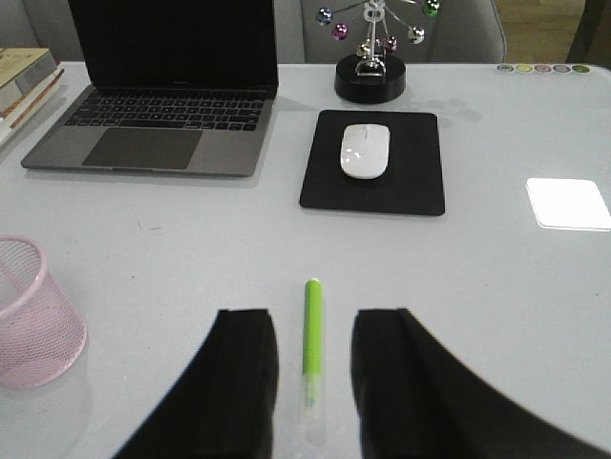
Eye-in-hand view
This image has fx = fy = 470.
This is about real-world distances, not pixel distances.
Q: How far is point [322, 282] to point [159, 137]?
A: 32.4 cm.
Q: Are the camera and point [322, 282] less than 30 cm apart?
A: No.
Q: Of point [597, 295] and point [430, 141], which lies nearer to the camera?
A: Point [597, 295].
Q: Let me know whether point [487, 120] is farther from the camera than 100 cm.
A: No.
